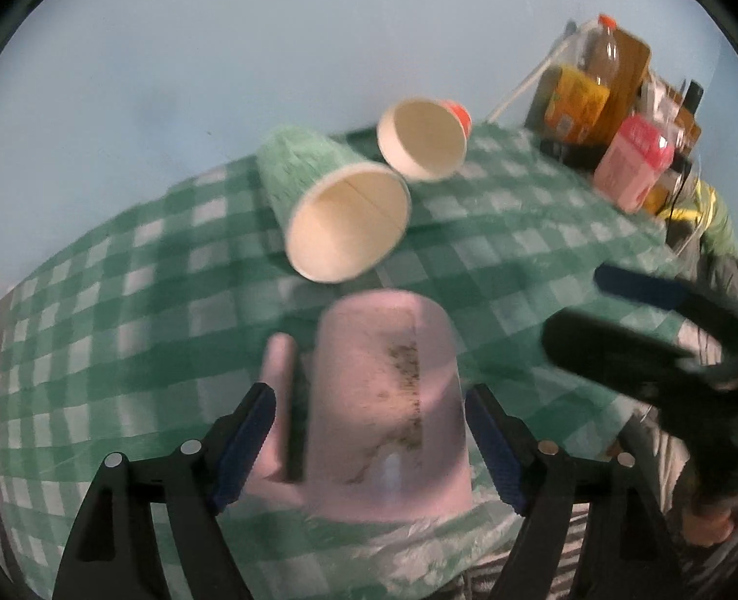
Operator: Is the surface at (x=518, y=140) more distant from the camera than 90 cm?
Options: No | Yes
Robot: No
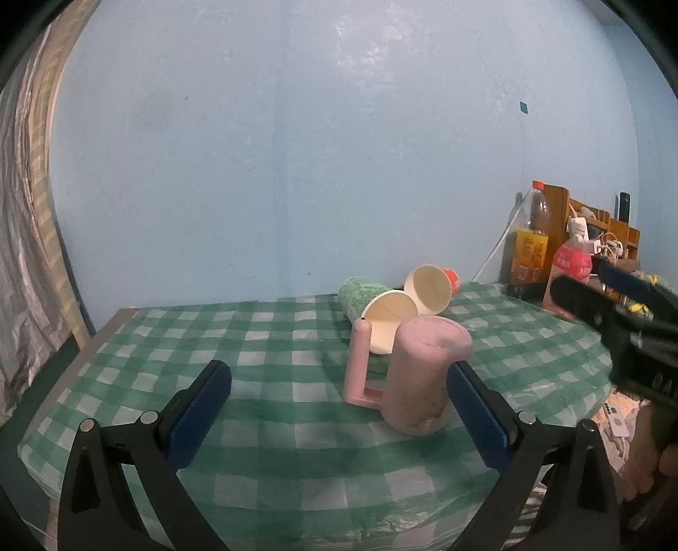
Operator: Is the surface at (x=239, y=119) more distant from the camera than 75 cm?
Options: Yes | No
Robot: No
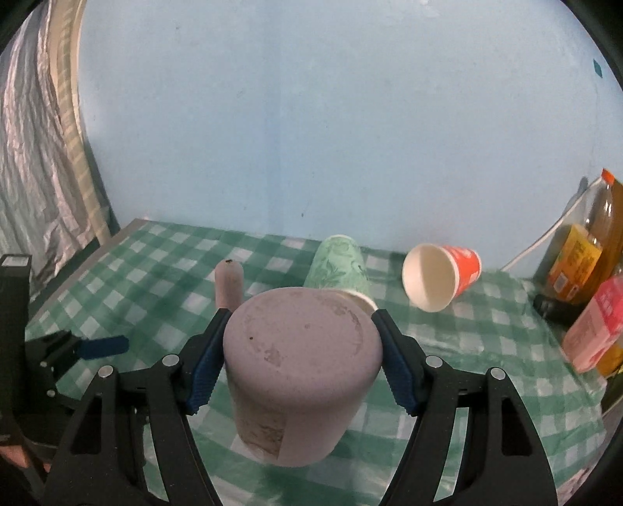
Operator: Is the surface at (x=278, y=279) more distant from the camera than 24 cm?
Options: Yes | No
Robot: Yes
